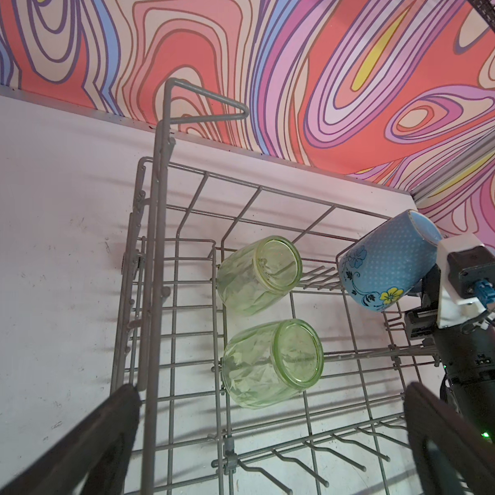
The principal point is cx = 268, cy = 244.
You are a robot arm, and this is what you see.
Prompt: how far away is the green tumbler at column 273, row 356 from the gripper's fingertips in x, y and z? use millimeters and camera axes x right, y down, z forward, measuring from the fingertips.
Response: (2, 49, 165)

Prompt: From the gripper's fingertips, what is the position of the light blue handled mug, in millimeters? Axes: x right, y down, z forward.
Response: (131, -33, 214)

